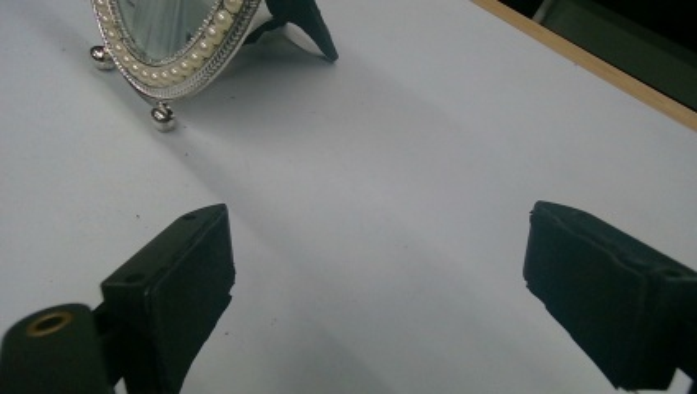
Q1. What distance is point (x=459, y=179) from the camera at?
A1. It's roughly 20.9 cm from the lens.

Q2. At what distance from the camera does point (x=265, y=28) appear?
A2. Approximately 23.0 cm.

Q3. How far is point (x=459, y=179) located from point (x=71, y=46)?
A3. Around 23.2 cm, point to point.

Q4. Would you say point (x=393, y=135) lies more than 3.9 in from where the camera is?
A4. yes

